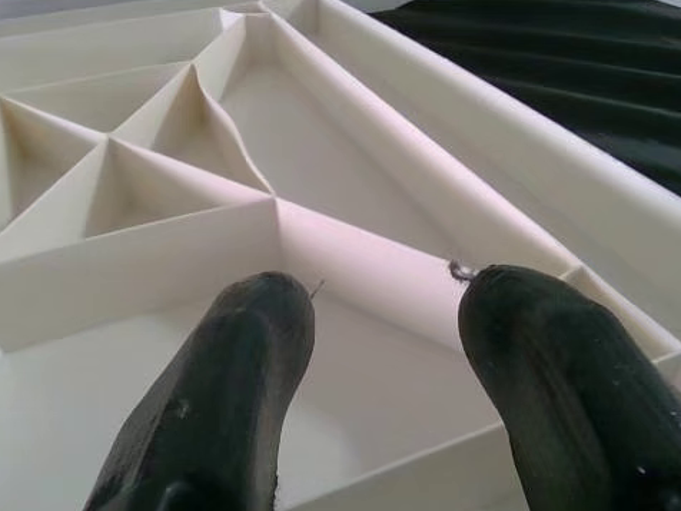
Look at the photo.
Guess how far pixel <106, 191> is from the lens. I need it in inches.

9.7

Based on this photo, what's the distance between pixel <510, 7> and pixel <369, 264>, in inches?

14.9

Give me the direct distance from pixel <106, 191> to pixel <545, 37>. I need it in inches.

13.4

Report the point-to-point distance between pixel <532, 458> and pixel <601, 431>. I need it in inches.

0.7

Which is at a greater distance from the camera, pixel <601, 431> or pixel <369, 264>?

pixel <369, 264>

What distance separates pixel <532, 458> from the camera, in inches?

3.0

